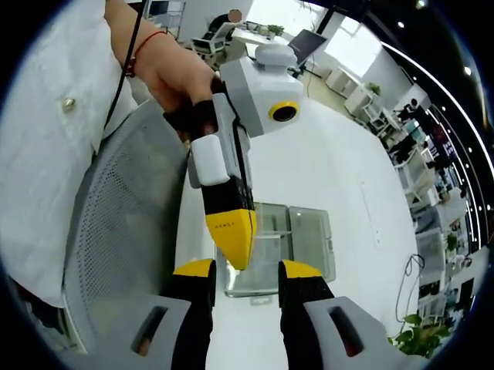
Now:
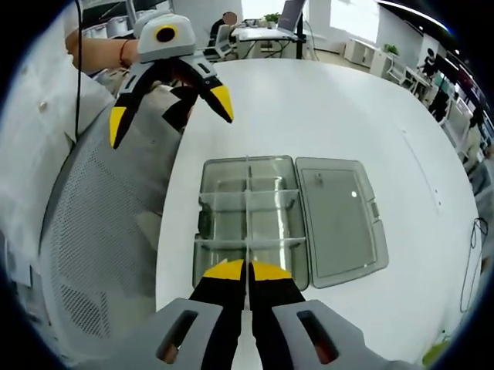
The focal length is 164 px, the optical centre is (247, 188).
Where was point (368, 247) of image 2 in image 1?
[323, 267]
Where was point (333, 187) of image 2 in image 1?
[307, 228]
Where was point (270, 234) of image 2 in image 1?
[264, 255]
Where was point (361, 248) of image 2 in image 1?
[319, 268]
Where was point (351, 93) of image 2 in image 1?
[329, 141]
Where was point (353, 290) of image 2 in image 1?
hidden
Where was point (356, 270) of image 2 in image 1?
hidden
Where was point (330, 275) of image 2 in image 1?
hidden
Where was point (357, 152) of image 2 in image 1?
[324, 199]
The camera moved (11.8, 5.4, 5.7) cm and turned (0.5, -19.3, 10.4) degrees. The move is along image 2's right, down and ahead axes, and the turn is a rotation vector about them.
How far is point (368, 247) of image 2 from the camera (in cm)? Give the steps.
Same point in image 1: (323, 267)
Lens distortion: too large to triangulate
Depth by eye ≈ 15.8 cm
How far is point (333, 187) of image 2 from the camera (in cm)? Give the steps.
Same point in image 1: (307, 228)
Lens distortion: too large to triangulate
Depth by eye ≈ 20.1 cm
